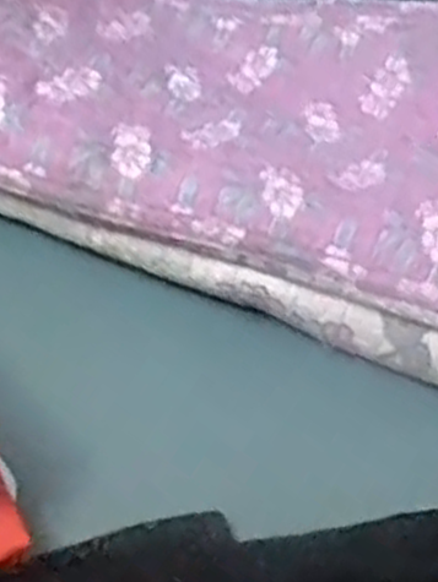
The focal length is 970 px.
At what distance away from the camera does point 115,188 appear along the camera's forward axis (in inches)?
23.81

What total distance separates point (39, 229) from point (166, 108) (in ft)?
0.38

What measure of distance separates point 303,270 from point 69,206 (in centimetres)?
15.4

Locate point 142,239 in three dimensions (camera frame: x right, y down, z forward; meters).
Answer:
(-0.047, -0.031, 0.621)

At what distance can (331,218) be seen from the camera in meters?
0.57

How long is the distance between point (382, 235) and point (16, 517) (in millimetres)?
257

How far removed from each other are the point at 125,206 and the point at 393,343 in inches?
7.19

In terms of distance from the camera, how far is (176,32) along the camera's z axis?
72.0cm

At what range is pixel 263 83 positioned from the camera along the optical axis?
685 mm

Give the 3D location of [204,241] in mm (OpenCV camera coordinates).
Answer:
(-8, -29, 594)

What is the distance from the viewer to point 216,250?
1.966ft

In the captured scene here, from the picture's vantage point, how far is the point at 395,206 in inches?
22.53

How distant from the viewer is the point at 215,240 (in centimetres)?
59.2

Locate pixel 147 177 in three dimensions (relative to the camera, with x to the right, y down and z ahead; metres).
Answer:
(-0.042, -0.067, 0.598)

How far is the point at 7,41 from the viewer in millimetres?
666

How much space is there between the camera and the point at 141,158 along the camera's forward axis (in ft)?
1.99
